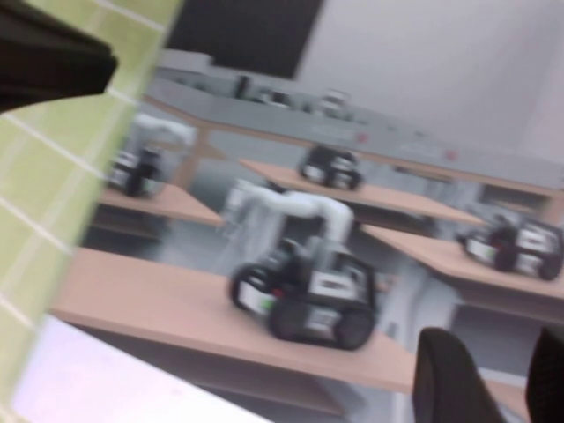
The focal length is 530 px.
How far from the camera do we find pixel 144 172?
0.865 ft

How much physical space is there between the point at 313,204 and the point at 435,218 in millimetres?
51

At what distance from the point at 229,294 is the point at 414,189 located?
90 mm

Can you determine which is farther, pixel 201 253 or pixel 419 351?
pixel 201 253

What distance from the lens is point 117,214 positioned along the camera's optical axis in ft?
0.867

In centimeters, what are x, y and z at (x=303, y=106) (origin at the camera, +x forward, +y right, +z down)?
(24.1, 1.1, -5.3)

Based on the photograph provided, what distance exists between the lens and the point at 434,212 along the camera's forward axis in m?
0.212

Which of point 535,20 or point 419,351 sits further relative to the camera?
point 535,20

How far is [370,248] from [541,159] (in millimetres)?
72

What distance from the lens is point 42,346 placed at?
262 mm

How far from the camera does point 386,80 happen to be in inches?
9.08

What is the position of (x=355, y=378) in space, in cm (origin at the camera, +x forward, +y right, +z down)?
(20.8, 2.9, 6.0)

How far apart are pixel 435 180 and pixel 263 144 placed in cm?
7.8

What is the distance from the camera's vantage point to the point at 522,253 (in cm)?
19.9

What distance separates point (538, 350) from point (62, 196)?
239 millimetres

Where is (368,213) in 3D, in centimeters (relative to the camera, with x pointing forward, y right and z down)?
(22.0, 3.7, -0.4)

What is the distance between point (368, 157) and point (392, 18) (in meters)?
0.064

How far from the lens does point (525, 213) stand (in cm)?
20.1

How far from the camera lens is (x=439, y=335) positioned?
0.357 feet

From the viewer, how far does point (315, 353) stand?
214 millimetres
